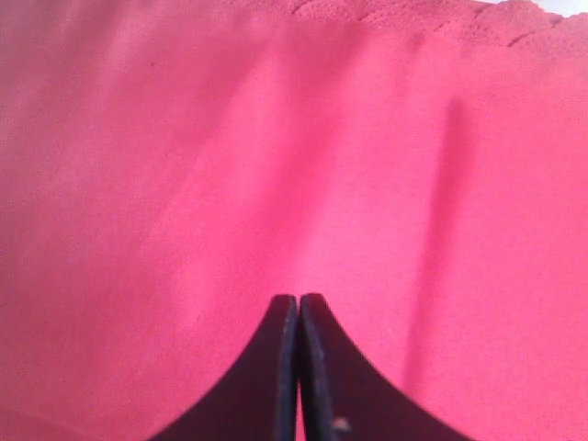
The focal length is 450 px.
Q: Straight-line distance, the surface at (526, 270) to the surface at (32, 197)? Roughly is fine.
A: approx 24 cm
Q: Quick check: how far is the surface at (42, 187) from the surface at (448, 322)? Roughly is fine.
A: It comes to 21 cm.
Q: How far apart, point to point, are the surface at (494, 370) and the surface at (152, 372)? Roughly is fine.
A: 14 cm or so.
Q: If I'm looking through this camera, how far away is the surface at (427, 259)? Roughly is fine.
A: Somewhere near 21 cm.
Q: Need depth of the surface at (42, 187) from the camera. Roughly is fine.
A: Close to 23 cm.
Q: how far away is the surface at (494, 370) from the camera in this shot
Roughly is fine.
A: Looks like 19 cm.
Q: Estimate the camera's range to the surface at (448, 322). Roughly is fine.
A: Somewhere near 20 cm.
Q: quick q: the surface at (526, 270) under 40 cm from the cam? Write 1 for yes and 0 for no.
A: 1
